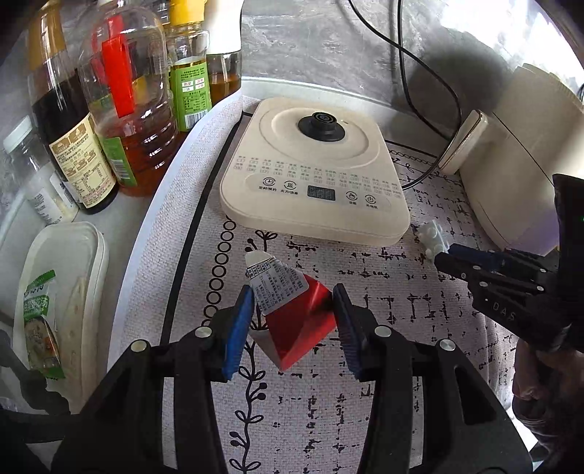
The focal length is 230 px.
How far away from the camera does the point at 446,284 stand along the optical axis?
7.26 inches

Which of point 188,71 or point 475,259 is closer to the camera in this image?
point 475,259

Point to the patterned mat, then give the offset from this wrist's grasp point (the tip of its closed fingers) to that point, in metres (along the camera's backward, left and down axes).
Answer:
(365,401), offset (0.008, -0.054, 0.087)

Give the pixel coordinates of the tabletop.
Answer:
(22, 219)

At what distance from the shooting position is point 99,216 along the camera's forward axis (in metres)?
0.17

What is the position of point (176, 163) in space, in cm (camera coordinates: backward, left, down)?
(-17.6, 10.3, -6.3)

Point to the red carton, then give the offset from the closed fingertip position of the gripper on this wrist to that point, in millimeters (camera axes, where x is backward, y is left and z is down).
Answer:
(298, 325), offset (28, -4, 9)

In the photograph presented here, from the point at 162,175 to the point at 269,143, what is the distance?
113mm

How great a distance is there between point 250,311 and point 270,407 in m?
0.08

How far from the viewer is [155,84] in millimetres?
130

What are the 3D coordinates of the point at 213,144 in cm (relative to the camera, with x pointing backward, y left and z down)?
(-23.2, 8.9, -10.3)

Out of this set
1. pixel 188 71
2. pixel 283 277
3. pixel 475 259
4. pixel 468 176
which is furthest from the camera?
pixel 468 176

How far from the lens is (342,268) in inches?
7.17

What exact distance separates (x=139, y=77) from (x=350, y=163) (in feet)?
0.70

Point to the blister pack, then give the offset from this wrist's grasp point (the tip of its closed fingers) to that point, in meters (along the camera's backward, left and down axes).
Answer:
(433,239), offset (-0.052, -0.134, -0.030)

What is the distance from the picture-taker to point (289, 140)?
225 millimetres

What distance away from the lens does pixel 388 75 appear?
24.9cm

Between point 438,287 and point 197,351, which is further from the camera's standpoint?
point 438,287

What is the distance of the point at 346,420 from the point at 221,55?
1.201 feet

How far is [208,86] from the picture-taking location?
19.6cm

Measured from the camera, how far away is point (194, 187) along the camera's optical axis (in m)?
0.20
